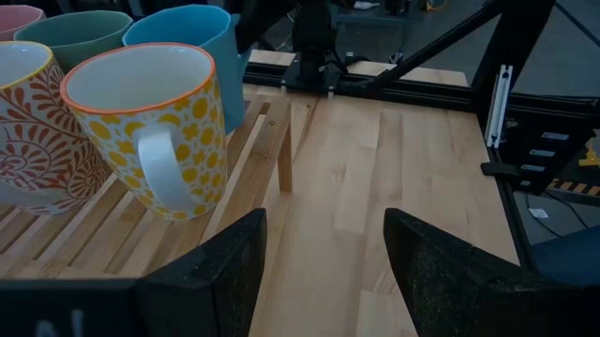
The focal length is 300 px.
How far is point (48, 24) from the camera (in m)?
0.265
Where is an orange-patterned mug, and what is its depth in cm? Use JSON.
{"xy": [52, 172], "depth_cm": 20.2}
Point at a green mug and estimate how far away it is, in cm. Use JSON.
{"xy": [80, 34], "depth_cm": 27.8}
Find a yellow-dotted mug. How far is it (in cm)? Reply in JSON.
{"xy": [141, 93], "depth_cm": 20.1}
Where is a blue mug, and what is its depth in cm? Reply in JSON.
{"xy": [197, 24], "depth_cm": 27.7}
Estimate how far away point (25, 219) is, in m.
0.232
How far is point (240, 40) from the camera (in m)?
0.287
